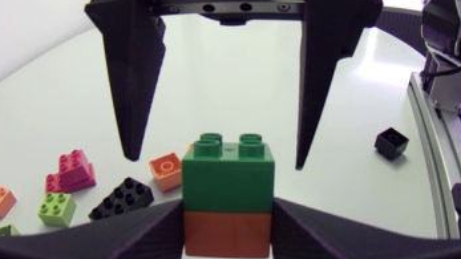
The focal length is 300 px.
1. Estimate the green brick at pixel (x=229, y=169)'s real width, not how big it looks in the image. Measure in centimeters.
Roughly 3.2 centimeters.
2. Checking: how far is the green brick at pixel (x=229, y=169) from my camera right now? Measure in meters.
Estimated at 0.103 meters.
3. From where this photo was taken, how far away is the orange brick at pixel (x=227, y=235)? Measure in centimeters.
10.6 centimeters or so.
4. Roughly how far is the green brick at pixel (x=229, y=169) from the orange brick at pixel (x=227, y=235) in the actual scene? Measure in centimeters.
My estimate is 2.6 centimeters.
